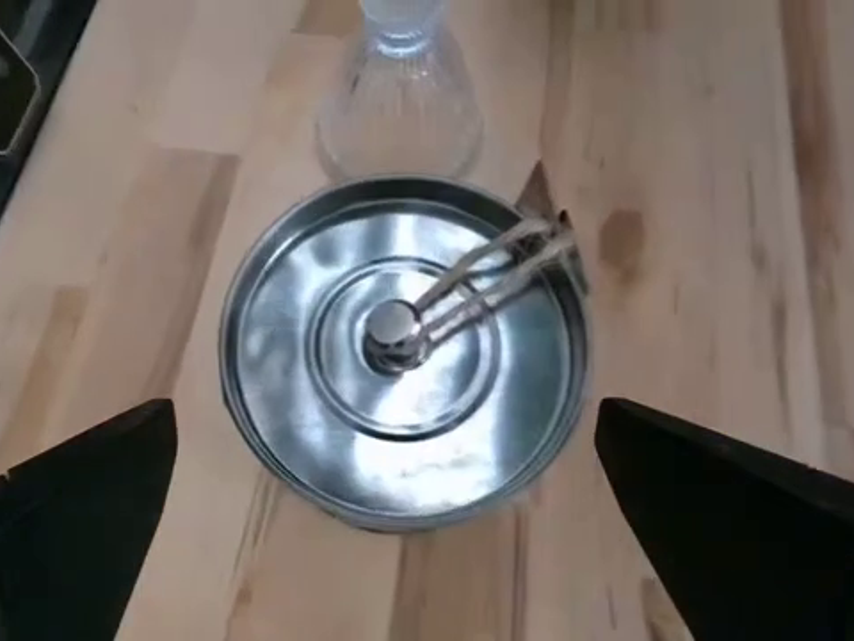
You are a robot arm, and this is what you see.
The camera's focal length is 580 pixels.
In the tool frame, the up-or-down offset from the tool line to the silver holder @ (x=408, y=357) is 0.007 metres up.
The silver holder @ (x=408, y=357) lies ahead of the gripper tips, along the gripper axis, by 0.014 metres.
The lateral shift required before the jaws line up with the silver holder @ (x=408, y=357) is 0.003 metres right.
